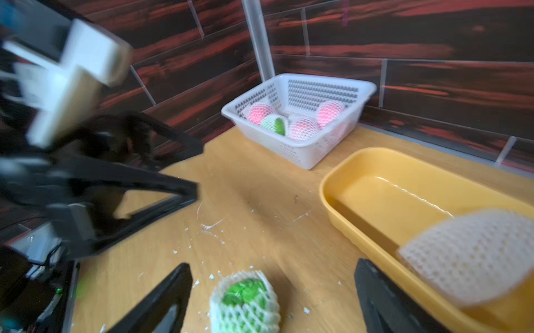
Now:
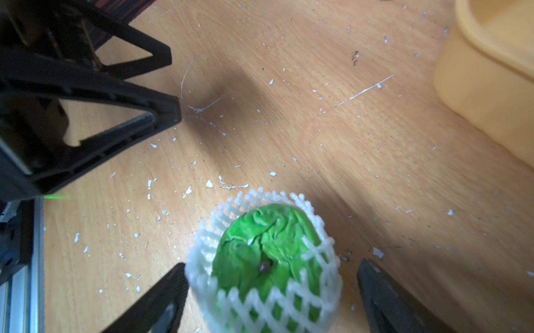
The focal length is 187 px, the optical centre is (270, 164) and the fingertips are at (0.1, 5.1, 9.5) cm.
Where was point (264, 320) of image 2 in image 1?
[241, 317]
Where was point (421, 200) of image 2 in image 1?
[326, 277]
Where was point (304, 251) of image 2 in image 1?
[259, 294]
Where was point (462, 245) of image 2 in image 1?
[344, 300]
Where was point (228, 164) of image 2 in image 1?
[224, 262]
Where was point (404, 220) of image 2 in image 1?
[319, 289]
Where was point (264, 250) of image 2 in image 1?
[242, 298]
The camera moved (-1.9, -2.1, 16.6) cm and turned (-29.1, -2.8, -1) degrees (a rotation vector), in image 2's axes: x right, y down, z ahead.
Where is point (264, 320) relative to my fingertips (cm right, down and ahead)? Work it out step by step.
In image 1: (241, 317)
Lens distortion: small, but non-square pixels can throw off triangulation
Estimated depth ≈ 7.6 cm
Right of the camera ≈ -0.2 cm
Down from the camera ≈ 6.0 cm
From the fingertips = (right, down, depth) - fingertips = (-0.2, 6.0, 7.6) - (0.1, 5.1, 9.5) = (-0.3, 0.9, -1.9) cm
Between the fingers? yes
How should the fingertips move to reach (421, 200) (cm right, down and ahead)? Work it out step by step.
In image 1: (326, 277)
Lens distortion: small
Corrected for the turn = (326, 277) rotated by (29.1, 2.8, 1) degrees = (326, 172)
Parallax in x = 326 - 421 = -95 px
Pixels from centre = 326 - 270 = 56 px
Depth = (focal length × move right - pixels from centre × move ahead) / parallax = (187 × (-1.9) - 56 × 16.6) / (-95) = (-355.3 - 929.6) / (-95) = -1284.9 / (-95) = 13.5 cm
Right of the camera ≈ 10.9 cm
Down from the camera ≈ 2.4 cm
From the fingertips = (right, down, depth) - fingertips = (10.9, 2.4, 13.5) - (0.1, 5.1, 9.5) = (10.8, -2.7, 4.0) cm
Between the fingers? no
